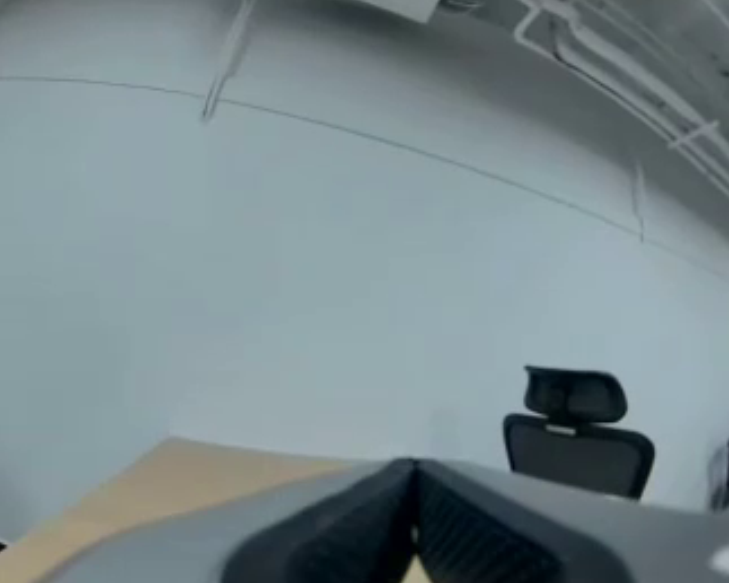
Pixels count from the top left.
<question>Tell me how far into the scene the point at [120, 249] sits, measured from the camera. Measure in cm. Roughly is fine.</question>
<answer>119cm</answer>
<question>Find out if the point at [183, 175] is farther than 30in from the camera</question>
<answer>yes</answer>
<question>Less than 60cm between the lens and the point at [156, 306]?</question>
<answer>no</answer>
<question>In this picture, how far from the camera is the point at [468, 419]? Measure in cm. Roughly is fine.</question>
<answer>137cm</answer>
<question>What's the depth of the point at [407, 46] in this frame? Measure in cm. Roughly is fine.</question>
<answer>173cm</answer>
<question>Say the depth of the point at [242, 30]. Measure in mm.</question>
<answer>1494mm</answer>
